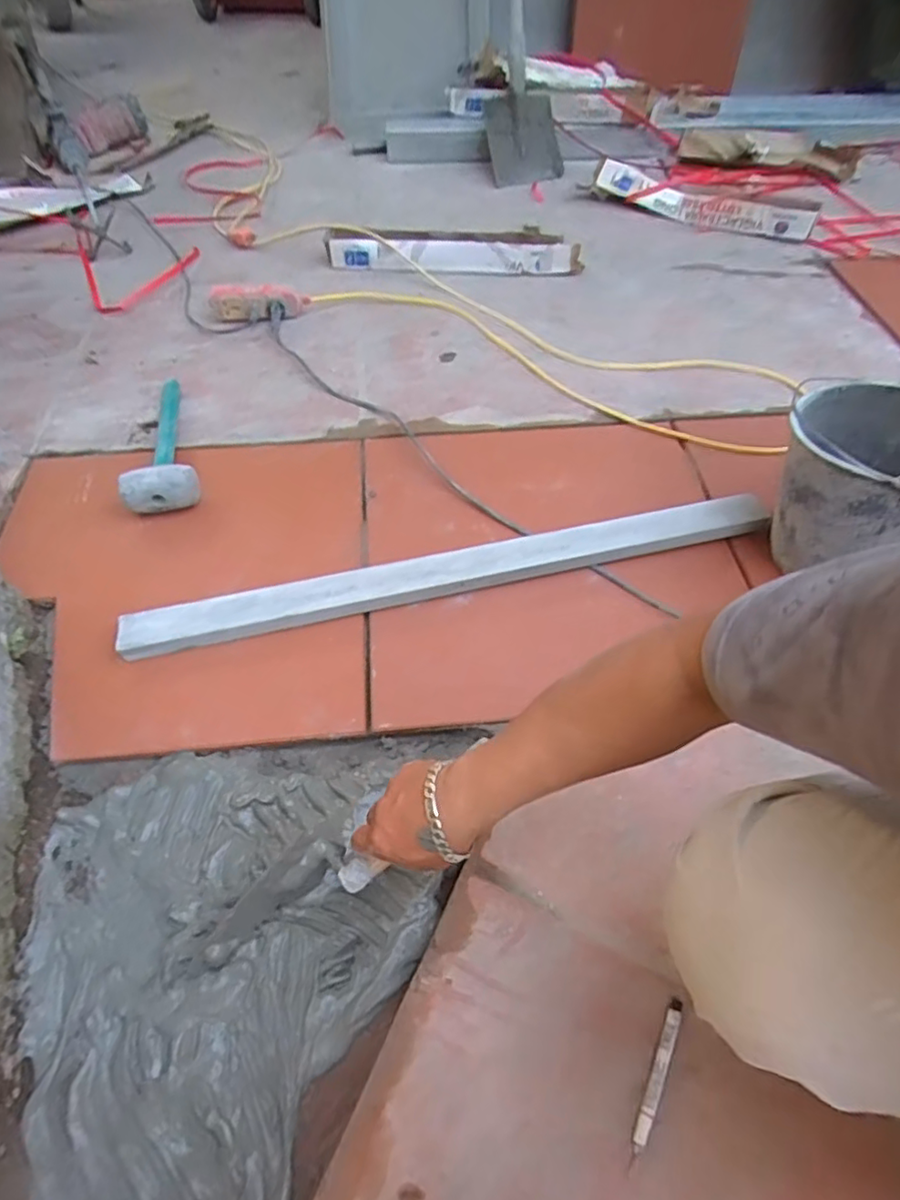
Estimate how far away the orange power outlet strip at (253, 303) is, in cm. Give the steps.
Edge pixels: (209, 304), (310, 302)
Physical span across the line of sight ≈ 18.2 cm
Apparent span = √((310 − 209)² + (304 − 302)²) = 101 px
Focal length ≈ 610 px
Depth = focal length × physical span / apparent span = 610 × 18.2 / 101 = 109.9 cm
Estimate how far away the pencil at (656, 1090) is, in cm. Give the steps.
Edge pixels: (679, 999), (633, 1161)
Physical span across the line of sight ≈ 13.8 cm
Apparent span = √((679 − 633)² + (1161 − 999)²) = 168 px
Depth = focal length × physical span / apparent span = 610 × 13.8 / 168 = 50.1 cm
